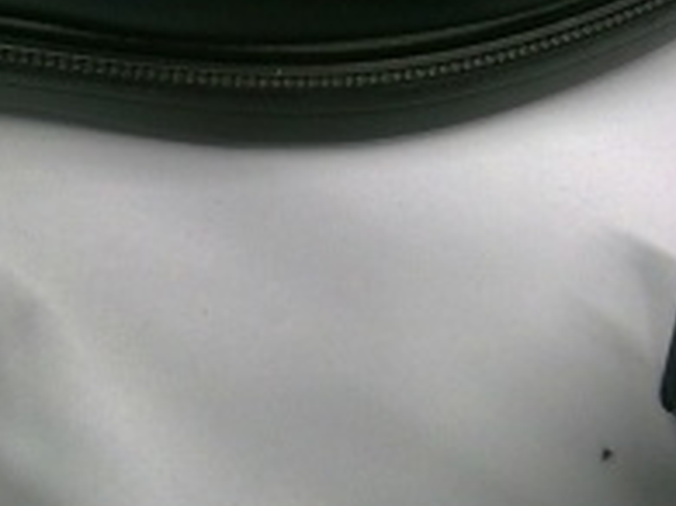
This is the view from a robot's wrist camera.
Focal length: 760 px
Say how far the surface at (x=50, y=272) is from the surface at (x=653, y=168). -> 104 millimeters
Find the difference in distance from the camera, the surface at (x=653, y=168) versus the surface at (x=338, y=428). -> 22 millimeters
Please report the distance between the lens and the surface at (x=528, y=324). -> 126 millimeters
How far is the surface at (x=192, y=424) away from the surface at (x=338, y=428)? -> 22 millimeters
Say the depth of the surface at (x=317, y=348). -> 120 millimeters
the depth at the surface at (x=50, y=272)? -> 119 millimeters
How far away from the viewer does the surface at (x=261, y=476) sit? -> 113 millimeters
